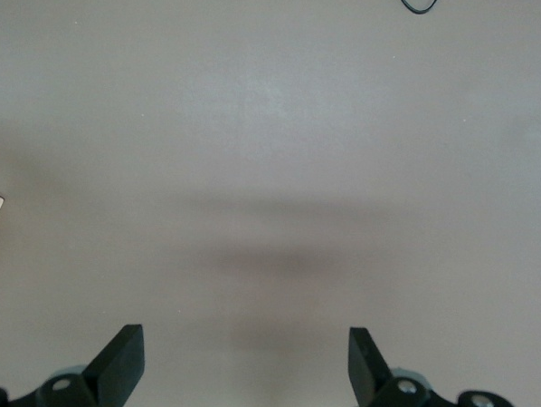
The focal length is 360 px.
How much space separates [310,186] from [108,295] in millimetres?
383

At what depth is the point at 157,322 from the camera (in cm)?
61.3

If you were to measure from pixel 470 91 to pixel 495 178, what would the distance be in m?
0.142

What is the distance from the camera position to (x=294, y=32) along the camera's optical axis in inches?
20.74

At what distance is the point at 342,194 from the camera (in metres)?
0.573

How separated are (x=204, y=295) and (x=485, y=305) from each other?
47.4cm

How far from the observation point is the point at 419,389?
97 millimetres

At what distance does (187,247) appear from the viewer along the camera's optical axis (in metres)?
0.590

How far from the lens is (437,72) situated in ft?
1.765

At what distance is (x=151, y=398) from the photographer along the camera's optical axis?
637mm

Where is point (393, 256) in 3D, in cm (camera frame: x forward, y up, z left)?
(59.1, -8.7, -20.3)

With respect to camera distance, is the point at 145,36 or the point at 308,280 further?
the point at 308,280

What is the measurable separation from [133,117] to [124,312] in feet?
1.070

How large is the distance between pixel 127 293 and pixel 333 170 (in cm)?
39.6

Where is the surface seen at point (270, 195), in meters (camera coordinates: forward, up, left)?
(0.573, 0.013, -0.001)

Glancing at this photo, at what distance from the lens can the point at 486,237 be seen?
0.584 metres

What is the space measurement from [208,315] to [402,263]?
0.337 m

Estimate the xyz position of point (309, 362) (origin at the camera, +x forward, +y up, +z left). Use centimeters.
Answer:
(62.7, -27.7, -6.9)

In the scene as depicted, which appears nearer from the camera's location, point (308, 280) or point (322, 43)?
point (322, 43)

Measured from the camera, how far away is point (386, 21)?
0.527 metres
